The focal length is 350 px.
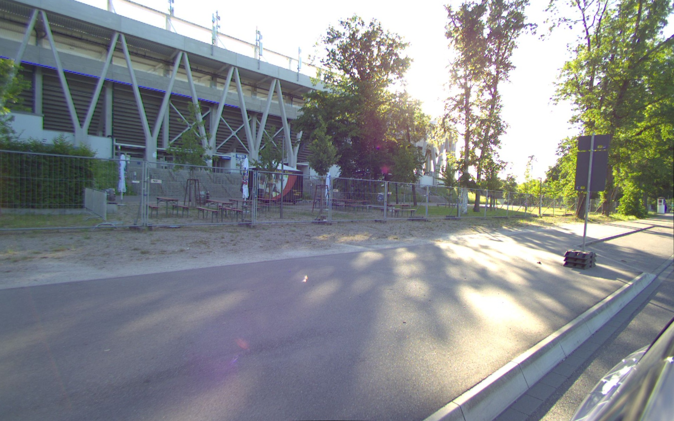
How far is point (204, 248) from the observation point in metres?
7.75

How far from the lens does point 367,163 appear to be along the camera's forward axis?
32190mm

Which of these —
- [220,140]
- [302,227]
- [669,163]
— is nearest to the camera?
[302,227]

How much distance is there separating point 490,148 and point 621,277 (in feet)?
83.9

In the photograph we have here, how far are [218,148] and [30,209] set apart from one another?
6471 centimetres

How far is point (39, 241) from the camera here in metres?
7.72

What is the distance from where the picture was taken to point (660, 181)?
54.5 metres

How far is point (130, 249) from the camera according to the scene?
7311 millimetres

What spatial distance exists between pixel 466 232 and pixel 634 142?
3114 cm

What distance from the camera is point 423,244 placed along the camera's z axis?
10261mm

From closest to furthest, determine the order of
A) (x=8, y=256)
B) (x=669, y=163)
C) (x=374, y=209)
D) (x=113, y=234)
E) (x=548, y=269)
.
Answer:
(x=8, y=256) → (x=548, y=269) → (x=113, y=234) → (x=374, y=209) → (x=669, y=163)

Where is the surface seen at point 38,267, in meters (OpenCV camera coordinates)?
(-4.59, 0.92, 5.43)

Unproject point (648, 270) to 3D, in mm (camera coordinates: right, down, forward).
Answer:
(6912, 1348, 7609)

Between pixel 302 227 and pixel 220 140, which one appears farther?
pixel 220 140

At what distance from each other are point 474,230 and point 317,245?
28.8 feet

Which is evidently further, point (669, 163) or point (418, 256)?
point (669, 163)

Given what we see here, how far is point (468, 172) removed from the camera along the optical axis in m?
29.6

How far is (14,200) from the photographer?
12.7 m

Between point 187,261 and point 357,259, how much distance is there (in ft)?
10.9

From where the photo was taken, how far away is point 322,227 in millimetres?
13018

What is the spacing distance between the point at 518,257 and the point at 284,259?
18.9ft

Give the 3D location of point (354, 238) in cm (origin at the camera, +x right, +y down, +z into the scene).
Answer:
(66, 94, 1055)

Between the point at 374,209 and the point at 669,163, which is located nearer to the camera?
the point at 374,209
